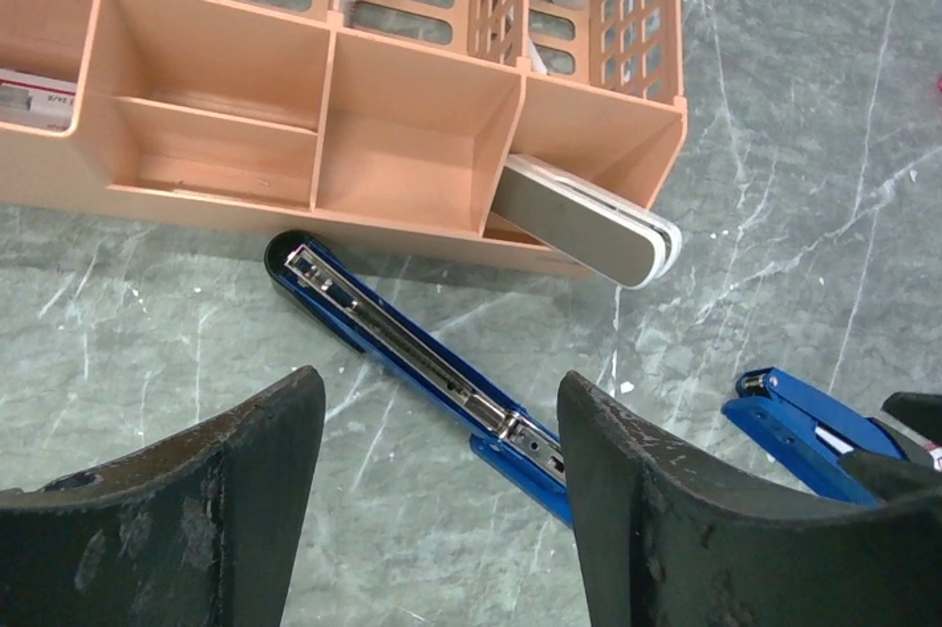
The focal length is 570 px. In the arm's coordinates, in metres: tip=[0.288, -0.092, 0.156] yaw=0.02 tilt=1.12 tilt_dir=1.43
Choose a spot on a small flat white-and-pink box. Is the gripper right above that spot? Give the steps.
Small flat white-and-pink box: at (0, 94)
Where the gripper would land: (356, 404)
Error right in the image ~ -0.164 m
Error up in the image ~ 0.126 m
Image right, in the arm's axes = (cos(yaw), sin(yaw)) = (cos(0.02), sin(0.02)) = (1.000, 0.020)
Image up, in the arm's axes = (-sin(yaw), cos(yaw)) = (-0.020, 1.000)
Move = error right * image right + error up * image up = -0.164 * (1.000, 0.020) + 0.126 * (-0.020, 1.000) = (-0.167, 0.123) m
New position = tip + move = (0.288, -0.092) + (-0.167, 0.123) = (0.121, 0.031) m
Distance to move = sqrt((-0.167)**2 + 0.123**2) = 0.207 m
Lined up (within 0.02 m)? 0.207 >= 0.02, so no
